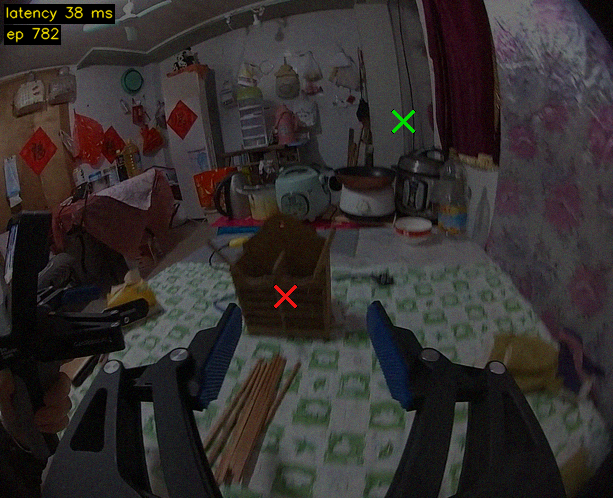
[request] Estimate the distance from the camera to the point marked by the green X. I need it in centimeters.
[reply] 188.7 centimeters or so.
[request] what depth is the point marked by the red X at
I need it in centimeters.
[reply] The point marked by the red X sits about 35.5 centimeters away.
